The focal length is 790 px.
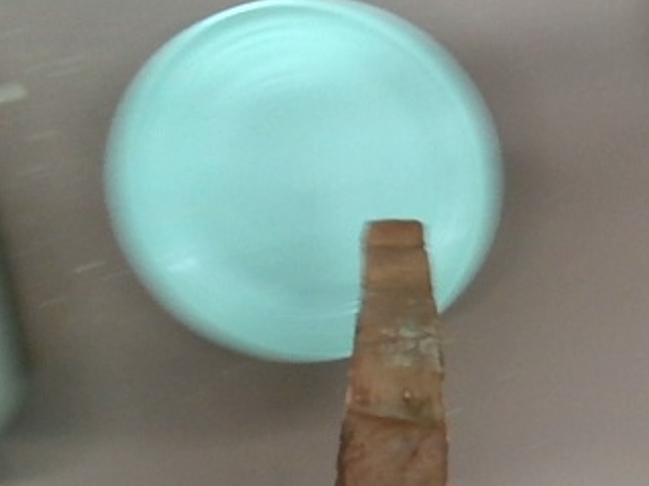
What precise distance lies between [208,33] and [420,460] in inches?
13.09

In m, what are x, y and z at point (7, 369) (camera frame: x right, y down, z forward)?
(-0.177, 0.073, 0.473)

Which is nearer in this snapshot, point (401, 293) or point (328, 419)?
point (401, 293)

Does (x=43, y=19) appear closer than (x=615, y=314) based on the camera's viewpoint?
Yes

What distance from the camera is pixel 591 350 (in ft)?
1.591

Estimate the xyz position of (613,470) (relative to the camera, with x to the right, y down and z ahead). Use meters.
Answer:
(0.200, 0.158, 0.516)

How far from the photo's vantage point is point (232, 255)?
46.6cm

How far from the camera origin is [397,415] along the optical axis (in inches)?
4.71

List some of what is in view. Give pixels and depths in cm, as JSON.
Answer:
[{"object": "toast", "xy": [395, 462], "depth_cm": 11.4}]

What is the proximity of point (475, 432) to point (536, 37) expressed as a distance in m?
0.252

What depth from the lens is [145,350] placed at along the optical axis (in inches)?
19.58

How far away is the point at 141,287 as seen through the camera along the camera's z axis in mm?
483

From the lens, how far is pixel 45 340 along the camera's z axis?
0.498 metres

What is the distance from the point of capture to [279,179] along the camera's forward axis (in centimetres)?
45.1

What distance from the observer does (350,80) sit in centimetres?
42.7

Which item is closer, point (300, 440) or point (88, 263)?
point (88, 263)

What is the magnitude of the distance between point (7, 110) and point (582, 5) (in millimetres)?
310
